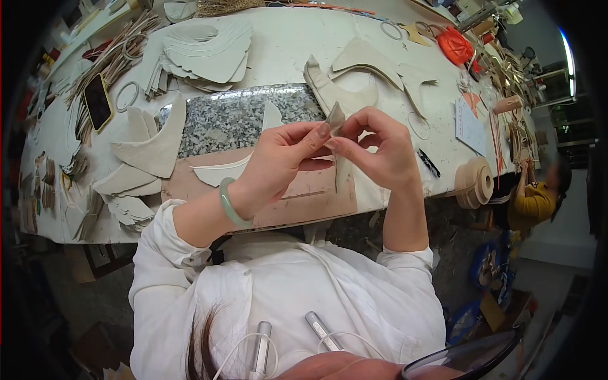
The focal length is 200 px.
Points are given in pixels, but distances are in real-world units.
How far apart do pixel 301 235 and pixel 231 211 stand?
0.925 ft

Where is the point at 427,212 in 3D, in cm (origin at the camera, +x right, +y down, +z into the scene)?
(100.8, 19.3, 136.5)

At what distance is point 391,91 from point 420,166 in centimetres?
21.6

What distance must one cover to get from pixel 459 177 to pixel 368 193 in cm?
34.0

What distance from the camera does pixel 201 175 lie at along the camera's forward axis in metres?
0.318

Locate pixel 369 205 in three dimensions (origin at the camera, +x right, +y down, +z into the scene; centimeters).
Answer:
(14.0, 3.5, 40.5)

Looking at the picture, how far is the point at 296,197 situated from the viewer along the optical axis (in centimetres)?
35.5

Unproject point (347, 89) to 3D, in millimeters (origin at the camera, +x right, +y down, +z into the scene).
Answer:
(93, -217, 378)

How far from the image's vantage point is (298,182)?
0.357 meters

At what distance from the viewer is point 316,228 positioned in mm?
469

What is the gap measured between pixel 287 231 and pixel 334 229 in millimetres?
728

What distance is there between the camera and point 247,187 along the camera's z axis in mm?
208

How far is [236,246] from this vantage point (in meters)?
0.377

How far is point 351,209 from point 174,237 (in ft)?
1.024

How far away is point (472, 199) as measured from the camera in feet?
1.364

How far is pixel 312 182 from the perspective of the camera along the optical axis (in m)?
0.363

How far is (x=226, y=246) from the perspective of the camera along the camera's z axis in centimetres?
37.7
